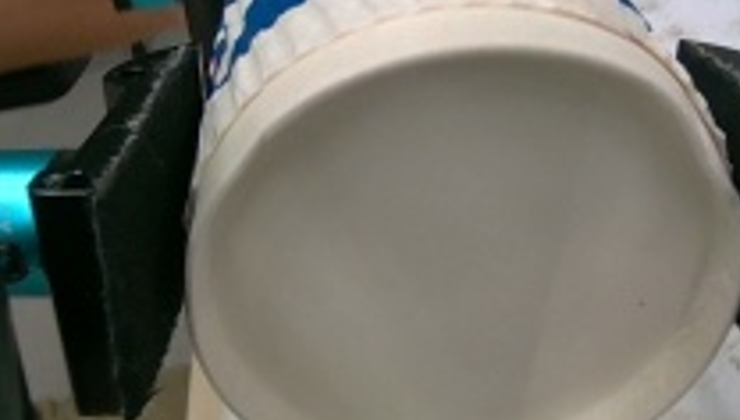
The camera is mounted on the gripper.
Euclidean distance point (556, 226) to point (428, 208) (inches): 0.5
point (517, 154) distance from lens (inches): 2.9
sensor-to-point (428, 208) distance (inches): 3.0
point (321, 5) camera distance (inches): 3.5
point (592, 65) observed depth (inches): 2.9
